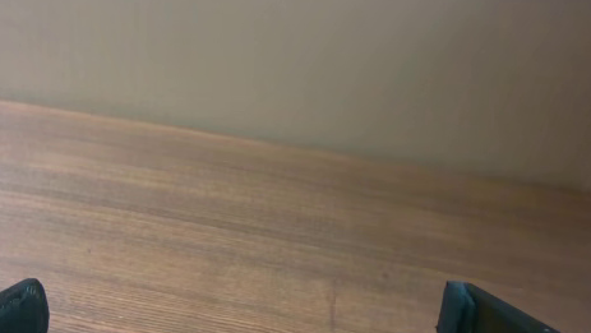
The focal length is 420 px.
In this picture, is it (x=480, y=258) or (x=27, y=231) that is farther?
(x=480, y=258)

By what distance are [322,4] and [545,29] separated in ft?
0.996

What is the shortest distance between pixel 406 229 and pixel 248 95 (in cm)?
29.7

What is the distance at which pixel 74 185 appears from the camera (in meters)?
0.435

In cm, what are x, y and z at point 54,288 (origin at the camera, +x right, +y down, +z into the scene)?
(-19.0, 9.7, 31.0)

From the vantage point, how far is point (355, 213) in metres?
0.495

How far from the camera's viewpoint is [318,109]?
632mm

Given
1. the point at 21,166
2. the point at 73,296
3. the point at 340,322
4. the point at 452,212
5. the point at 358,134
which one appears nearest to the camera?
the point at 73,296

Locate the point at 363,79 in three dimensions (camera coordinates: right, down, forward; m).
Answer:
(0.097, -0.127, 0.614)

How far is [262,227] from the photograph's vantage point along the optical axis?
0.436 meters

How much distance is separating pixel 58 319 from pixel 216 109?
0.398 m

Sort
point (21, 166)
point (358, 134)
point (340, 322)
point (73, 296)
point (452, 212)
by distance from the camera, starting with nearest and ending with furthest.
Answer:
point (73, 296) < point (340, 322) < point (21, 166) < point (452, 212) < point (358, 134)

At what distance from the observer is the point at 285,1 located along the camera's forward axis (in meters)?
0.561

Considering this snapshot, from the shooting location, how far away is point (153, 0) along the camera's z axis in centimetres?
55.4

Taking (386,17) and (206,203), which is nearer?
(206,203)

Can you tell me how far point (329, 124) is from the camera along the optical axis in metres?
0.644

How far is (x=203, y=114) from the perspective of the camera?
63.1cm

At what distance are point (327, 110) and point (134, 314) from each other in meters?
0.418

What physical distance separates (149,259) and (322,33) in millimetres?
387

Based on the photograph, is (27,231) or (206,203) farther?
(206,203)

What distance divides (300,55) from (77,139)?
33.2cm

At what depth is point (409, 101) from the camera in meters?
0.630

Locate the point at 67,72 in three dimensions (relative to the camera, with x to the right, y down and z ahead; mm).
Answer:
(-351, -145, 595)
